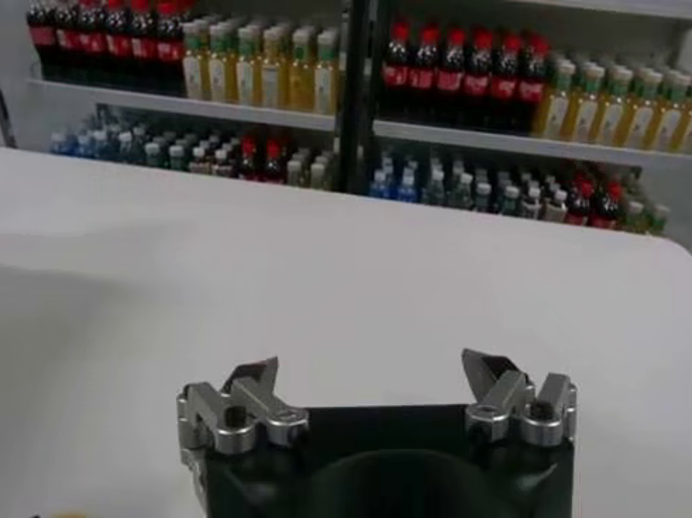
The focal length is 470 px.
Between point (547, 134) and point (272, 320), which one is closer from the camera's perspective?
point (272, 320)

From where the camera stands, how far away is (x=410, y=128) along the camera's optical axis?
124.7 cm

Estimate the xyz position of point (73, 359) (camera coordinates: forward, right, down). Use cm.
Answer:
(35.0, -20.1, 7.5)

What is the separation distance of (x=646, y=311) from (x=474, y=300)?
6.95 inches

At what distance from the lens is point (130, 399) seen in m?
0.32

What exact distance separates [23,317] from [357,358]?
27.2 cm

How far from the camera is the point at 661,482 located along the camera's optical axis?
0.29m

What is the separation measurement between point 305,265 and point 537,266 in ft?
0.84

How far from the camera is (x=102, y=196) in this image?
1.879ft

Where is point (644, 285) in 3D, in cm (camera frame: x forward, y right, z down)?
(49.8, 32.8, 2.9)

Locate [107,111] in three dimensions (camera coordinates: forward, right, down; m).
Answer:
(1.676, -0.841, -0.520)

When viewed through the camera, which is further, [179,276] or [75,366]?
[179,276]

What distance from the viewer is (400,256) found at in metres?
0.51

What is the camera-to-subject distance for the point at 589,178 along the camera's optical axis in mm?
1363

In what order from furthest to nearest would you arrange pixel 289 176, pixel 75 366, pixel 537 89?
pixel 289 176, pixel 537 89, pixel 75 366

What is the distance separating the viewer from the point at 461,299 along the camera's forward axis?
0.45 meters

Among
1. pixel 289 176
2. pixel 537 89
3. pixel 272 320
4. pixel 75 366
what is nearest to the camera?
pixel 75 366

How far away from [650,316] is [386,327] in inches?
10.62

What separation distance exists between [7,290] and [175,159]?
3.537 feet

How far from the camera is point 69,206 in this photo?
546mm

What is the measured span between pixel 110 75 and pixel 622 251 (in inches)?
53.92

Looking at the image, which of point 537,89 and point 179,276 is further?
point 537,89

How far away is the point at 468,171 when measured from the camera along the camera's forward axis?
147.4 centimetres
